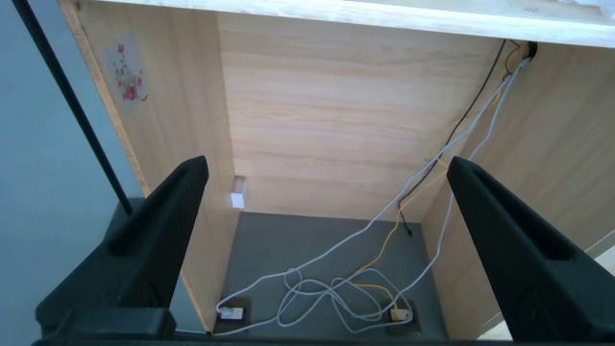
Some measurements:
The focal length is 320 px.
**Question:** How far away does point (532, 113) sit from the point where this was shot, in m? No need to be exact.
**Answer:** Roughly 0.76 metres from the viewpoint.

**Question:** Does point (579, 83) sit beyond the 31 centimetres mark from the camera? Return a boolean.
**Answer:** True

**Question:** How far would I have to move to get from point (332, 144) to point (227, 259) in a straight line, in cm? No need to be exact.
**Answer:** roughly 53 centimetres

